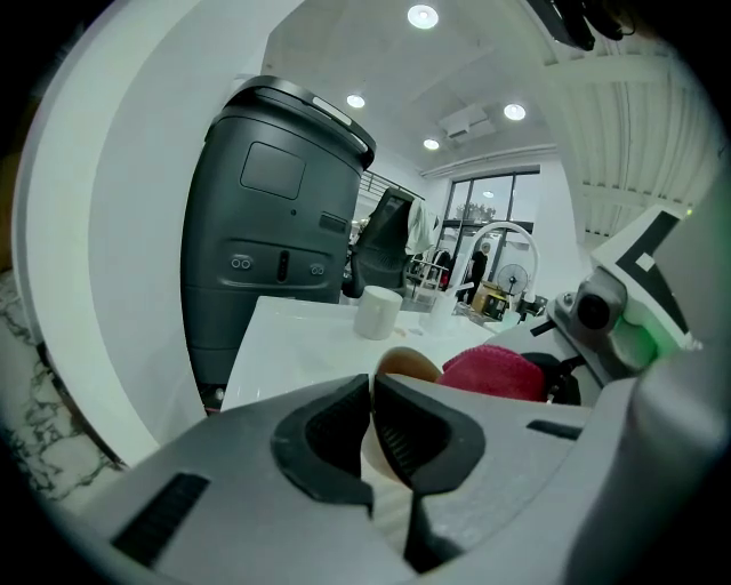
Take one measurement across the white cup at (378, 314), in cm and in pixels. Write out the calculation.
True span ≈ 7.8 cm
Endpoints: (358, 307), (395, 320)
Span in pixels = √((395 − 358)² + (320 − 307)²) = 39 px
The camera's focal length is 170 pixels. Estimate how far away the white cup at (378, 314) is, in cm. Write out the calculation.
Distance from the camera = focal length × true span ÷ span in pixels = 170 × 7.8 ÷ 39 = 34.0 cm
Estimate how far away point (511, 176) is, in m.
3.77
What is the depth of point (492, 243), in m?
4.26
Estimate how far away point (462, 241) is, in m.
5.14
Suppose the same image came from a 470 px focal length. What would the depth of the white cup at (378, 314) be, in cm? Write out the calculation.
Distance from the camera = focal length × true span ÷ span in pixels = 470 × 7.8 ÷ 39 = 94.0 cm
